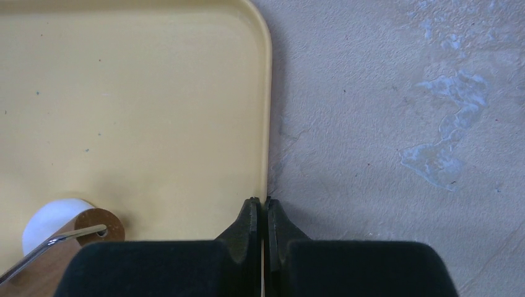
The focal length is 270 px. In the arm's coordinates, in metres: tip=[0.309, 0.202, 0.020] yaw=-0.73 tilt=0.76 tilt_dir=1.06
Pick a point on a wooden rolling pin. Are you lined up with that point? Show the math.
Wooden rolling pin: pixel (31, 283)
Where the gripper would land if it went straight down: (266, 197)
Error right in the picture: about -0.109 m
Error up in the picture: about -0.039 m
Picture right, in the arm's axes = (cos(yaw), sin(yaw)) = (cos(-0.73), sin(-0.73)) = (0.745, -0.667)
Picture up, in the arm's axes = (-sin(yaw), cos(yaw)) = (0.667, 0.745)
Move = error right * picture right + error up * picture up = -0.109 * (0.745, -0.667) + (-0.039) * (0.667, 0.745) = (-0.107, 0.044) m
Target = tip + move = (0.309, 0.202) + (-0.107, 0.044) = (0.202, 0.246) m
Length of the move = sqrt((-0.107)^2 + 0.044^2) = 0.116 m
Lined up (within 0.02 m)? 0.116 >= 0.02, so no
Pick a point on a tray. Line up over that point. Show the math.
Tray: pixel (135, 80)
Where the gripper would land if it went straight down: (266, 197)
Error right in the picture: about -0.078 m
Error up in the picture: about 0.067 m
Picture right, in the arm's axes = (cos(yaw), sin(yaw)) = (cos(-0.73), sin(-0.73)) = (0.745, -0.667)
Picture up, in the arm's axes = (-sin(yaw), cos(yaw)) = (0.667, 0.745)
Move = error right * picture right + error up * picture up = -0.078 * (0.745, -0.667) + 0.067 * (0.667, 0.745) = (-0.013, 0.102) m
Target = tip + move = (0.309, 0.202) + (-0.013, 0.102) = (0.296, 0.304) m
Length of the move = sqrt((-0.013)^2 + 0.102^2) = 0.103 m
Already lined up (within 0.02 m)? 0.103 >= 0.02, so no
